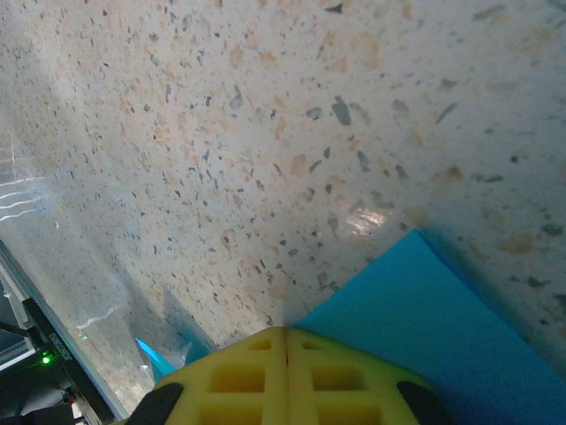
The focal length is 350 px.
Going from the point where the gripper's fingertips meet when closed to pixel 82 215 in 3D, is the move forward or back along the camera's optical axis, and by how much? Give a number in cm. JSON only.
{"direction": "forward", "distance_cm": 8.4}

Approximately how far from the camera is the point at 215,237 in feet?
0.331

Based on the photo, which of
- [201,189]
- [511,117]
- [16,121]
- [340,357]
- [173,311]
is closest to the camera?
[511,117]

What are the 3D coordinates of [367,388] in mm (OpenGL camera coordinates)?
(15, -32, -64)

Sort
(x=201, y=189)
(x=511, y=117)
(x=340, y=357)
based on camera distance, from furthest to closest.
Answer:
(x=201, y=189) → (x=340, y=357) → (x=511, y=117)

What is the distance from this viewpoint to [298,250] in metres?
0.079

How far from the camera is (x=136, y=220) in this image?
0.133 meters

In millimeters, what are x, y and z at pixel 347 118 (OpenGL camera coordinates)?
(11, 17, -60)

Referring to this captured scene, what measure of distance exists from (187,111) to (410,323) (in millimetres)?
73

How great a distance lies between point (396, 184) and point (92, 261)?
18.6 centimetres

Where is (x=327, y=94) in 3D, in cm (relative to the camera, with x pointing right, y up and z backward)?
(0.8, 2.2, -6.1)

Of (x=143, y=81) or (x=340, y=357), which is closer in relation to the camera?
(x=340, y=357)

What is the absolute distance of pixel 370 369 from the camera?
0.068m

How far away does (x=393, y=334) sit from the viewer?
0.066 m

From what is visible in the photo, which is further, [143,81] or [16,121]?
[16,121]

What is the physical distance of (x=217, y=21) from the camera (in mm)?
73

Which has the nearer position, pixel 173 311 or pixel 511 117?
pixel 511 117

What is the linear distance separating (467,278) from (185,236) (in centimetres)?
8.4

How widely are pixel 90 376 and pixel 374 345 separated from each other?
1.134ft

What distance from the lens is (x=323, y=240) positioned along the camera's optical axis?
0.241 ft

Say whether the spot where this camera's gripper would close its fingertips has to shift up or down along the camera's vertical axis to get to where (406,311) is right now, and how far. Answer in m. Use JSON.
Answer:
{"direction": "up", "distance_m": 0.017}

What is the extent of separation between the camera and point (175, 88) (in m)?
0.090

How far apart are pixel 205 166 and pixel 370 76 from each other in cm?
5.2

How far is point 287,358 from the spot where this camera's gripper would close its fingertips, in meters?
0.020

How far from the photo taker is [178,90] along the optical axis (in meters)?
0.090

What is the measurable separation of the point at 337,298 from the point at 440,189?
3.2 centimetres

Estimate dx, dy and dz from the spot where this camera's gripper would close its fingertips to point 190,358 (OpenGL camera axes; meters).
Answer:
(-0.040, -0.024, -0.050)
